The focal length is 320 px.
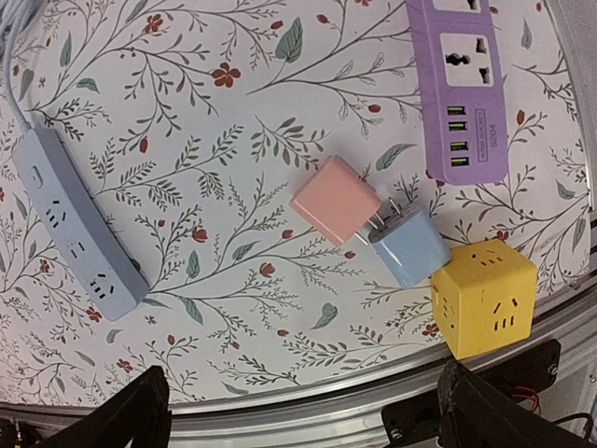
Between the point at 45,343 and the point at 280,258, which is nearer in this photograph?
the point at 280,258

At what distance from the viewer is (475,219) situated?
0.214 meters

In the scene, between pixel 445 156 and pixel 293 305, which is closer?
pixel 445 156

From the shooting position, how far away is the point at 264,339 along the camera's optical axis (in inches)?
9.85

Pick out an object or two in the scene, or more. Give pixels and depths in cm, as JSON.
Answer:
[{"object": "blue plug", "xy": [409, 246], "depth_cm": 19.5}, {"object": "yellow cube socket", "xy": [485, 297], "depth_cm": 16.6}, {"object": "purple power strip", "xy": [464, 89], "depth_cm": 16.3}, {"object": "pink plug", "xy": [336, 200], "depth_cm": 18.9}]

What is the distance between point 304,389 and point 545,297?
0.793 ft

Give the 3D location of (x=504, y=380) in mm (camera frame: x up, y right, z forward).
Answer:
(-156, 201, 243)

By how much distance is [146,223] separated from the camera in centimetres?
23.0

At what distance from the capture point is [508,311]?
0.168m

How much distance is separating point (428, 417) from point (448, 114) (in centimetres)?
27.6

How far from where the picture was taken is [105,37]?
191 mm

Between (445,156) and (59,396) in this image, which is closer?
(445,156)

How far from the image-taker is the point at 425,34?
158 mm

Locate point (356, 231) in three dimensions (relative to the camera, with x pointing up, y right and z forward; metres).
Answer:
(-0.006, 0.036, 0.200)

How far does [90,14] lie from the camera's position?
186mm

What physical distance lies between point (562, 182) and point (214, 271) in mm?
294

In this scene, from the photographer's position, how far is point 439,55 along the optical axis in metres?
0.159

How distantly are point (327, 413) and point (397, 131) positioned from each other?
0.848 feet
